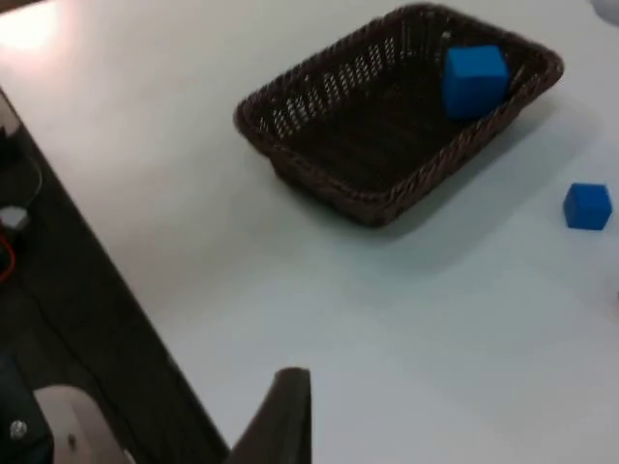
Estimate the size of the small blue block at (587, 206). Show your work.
Real size: about 4.0 cm
Edge pixels: (563, 204), (611, 208)
Size in the image = sqrt((611 - 563)^2 + (208 - 204)^2) = 48 px
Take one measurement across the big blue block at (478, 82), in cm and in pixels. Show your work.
Real size: about 6.2 cm
Edge pixels: (443, 82), (508, 82)
Size in the image = 508 - 443 = 65 px
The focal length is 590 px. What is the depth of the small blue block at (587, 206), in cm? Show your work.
Depth = focal length * real size / size in the image = 590 * 4.0 / 48 = 49.2 cm
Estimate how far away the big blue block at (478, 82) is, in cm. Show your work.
Depth = focal length * real size / size in the image = 590 * 6.2 / 65 = 56.3 cm
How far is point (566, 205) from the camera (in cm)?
52.5
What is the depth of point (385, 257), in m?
0.505
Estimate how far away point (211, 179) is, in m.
0.581
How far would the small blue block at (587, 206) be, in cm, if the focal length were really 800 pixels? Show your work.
Depth = focal length * real size / size in the image = 800 * 4.0 / 48 = 66.7 cm
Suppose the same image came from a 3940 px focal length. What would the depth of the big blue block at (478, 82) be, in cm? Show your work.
Depth = focal length * real size / size in the image = 3940 * 6.2 / 65 = 375.8 cm
